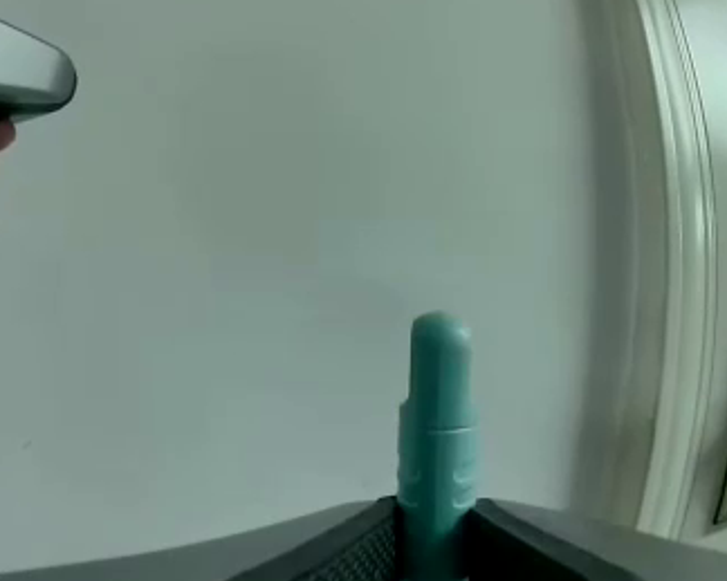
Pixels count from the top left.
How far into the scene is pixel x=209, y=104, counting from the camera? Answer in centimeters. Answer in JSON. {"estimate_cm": 23.9}
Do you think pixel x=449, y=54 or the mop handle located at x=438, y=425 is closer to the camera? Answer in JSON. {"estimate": "mop handle located at x=438, y=425"}
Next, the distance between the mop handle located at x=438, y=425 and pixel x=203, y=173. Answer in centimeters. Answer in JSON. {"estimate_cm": 23.1}
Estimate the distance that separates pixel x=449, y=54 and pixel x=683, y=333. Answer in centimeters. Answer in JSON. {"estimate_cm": 29.5}
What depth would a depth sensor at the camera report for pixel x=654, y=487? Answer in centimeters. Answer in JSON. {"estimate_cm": 17.9}
